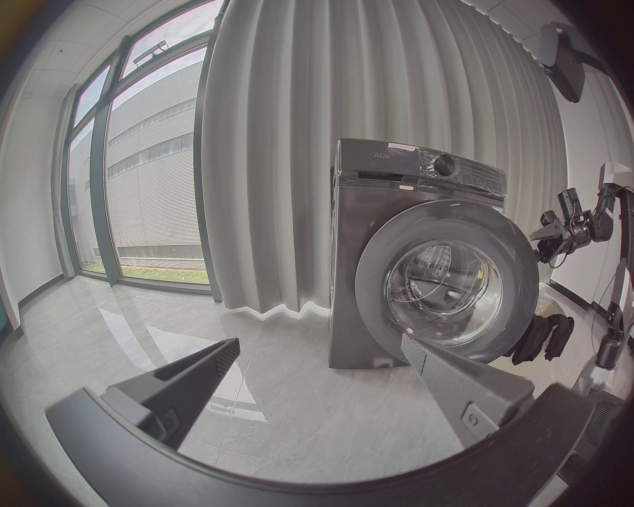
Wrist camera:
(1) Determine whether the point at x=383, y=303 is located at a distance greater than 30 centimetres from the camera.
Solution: yes
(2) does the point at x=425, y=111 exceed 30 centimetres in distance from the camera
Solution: yes
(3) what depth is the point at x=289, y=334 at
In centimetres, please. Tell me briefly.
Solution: 86.3 centimetres.
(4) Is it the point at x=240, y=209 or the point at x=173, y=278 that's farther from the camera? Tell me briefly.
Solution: My answer is the point at x=173, y=278.
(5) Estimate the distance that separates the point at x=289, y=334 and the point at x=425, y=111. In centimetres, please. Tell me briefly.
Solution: About 144.2 centimetres, straight-line.
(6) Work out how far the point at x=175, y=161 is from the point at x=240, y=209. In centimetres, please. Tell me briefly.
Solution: roughly 79.0 centimetres
